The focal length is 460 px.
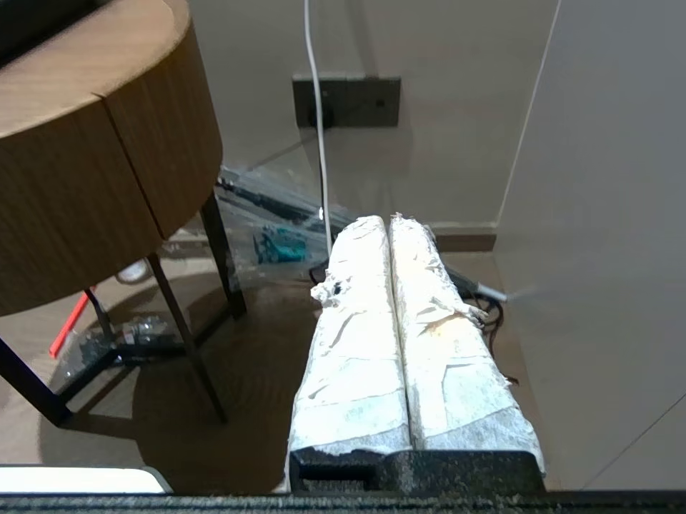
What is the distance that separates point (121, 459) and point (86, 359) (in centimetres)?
20.5

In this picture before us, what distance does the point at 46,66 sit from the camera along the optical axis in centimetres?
35.2

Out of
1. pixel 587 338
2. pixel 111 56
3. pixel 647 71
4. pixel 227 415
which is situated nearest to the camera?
pixel 111 56

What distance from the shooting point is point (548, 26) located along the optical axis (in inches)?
26.52

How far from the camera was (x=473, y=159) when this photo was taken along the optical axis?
2.806ft

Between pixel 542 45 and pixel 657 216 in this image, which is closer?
pixel 657 216

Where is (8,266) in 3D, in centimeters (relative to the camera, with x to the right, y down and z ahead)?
(-25.6, 0.7, 35.5)

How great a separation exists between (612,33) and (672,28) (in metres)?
0.11

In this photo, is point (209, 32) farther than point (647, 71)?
Yes

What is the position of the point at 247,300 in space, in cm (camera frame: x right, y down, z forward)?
(-19.1, 8.7, 93.0)

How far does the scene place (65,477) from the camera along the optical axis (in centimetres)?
46.0

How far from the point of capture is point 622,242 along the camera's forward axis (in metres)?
0.51

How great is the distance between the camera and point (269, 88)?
0.76 metres

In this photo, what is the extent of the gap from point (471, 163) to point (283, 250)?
38.5cm

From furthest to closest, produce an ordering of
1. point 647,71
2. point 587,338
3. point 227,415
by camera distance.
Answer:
point 227,415 → point 587,338 → point 647,71

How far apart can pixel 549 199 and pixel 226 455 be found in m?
0.63

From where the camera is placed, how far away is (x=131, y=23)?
0.38 m

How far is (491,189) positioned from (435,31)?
0.34 m

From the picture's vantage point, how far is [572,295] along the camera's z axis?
0.63 m

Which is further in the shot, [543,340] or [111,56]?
[543,340]

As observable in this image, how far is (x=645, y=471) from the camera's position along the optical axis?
47.2 centimetres

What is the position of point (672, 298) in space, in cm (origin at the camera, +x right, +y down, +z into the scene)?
(30.7, 3.8, 42.6)

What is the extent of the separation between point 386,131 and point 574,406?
1.717 feet
